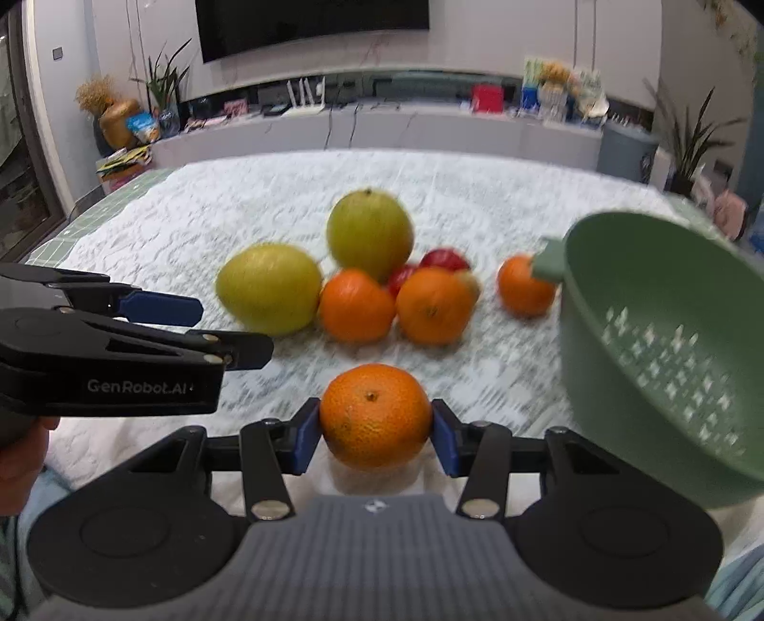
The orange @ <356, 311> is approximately 0.047 metres in width.
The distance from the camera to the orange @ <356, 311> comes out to 0.203 metres.
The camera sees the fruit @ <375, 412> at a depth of 0.119 metres.
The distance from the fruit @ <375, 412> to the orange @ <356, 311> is 0.092 metres.
